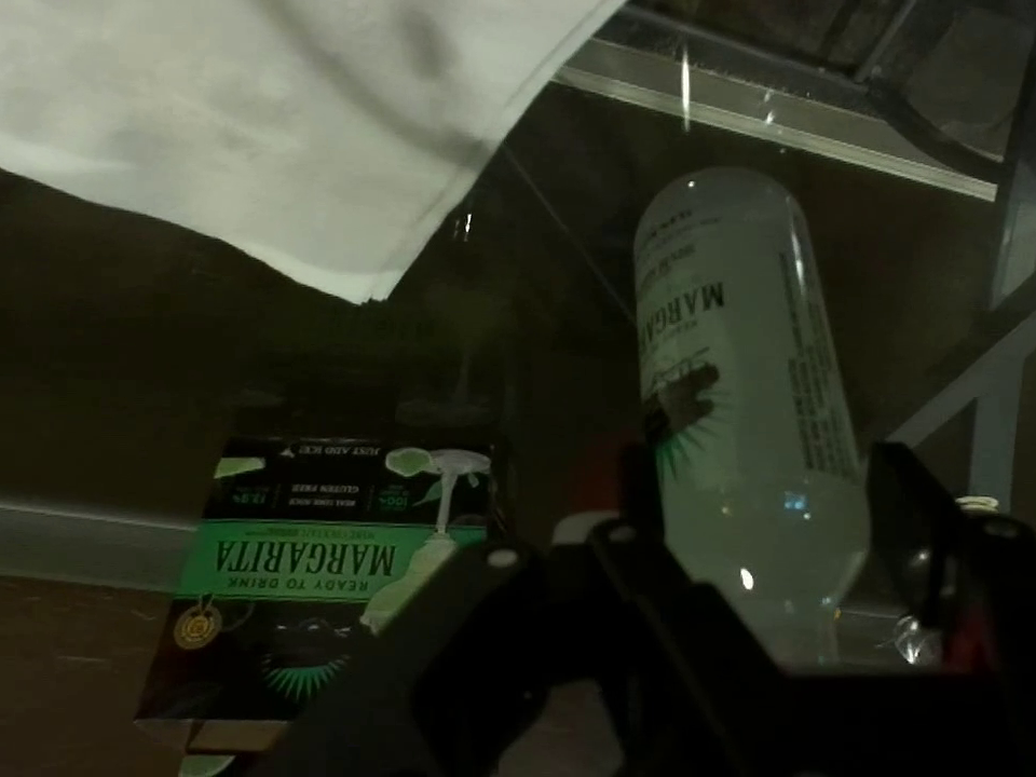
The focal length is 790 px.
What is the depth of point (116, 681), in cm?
47.4
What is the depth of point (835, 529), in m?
0.155
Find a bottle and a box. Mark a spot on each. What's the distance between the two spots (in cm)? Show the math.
Bottle: pixel (746, 413), depth ≈ 16.0 cm
Box: pixel (339, 516), depth ≈ 30.1 cm
Offset across the image ≈ 13.9 cm
Depth offset = 30.1 - 16.0 = 14.1 cm
Distance = sqrt(offset across the image^2 + depth offset^2) = sqrt(13.9^2 + 14.1^2) = 19.8 cm
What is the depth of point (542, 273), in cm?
26.3
